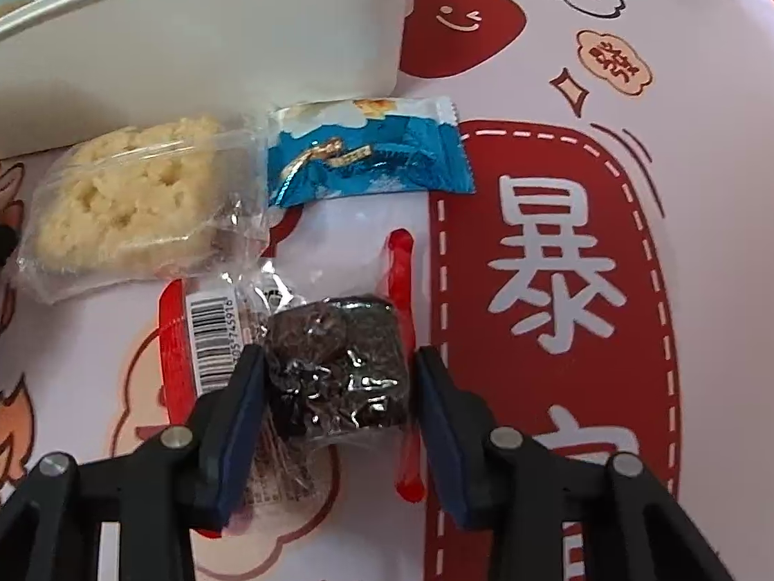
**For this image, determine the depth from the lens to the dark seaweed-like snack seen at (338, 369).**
about 10.7 cm

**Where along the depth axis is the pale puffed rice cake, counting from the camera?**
about 13.2 cm

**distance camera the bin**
about 13.2 cm

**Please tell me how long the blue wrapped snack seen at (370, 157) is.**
about 7.2 cm

